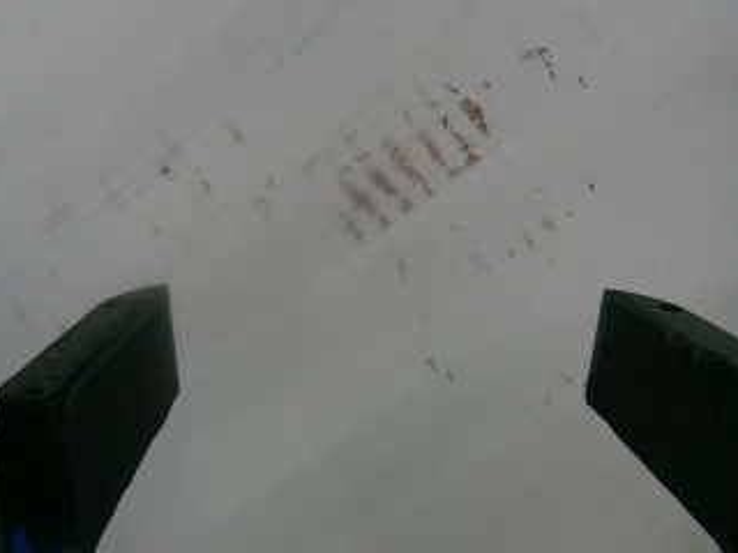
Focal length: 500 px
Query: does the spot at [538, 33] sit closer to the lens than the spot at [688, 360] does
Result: nope
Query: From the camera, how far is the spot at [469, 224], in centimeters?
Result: 21.1 cm
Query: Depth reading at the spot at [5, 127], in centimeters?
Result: 18.7 cm
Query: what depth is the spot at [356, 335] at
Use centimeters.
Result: 21.5 cm
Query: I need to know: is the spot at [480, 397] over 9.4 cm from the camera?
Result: yep
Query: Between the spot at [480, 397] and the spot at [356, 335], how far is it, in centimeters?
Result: 6.2 cm
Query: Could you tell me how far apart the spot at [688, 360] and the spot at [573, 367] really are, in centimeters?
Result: 15.9 cm
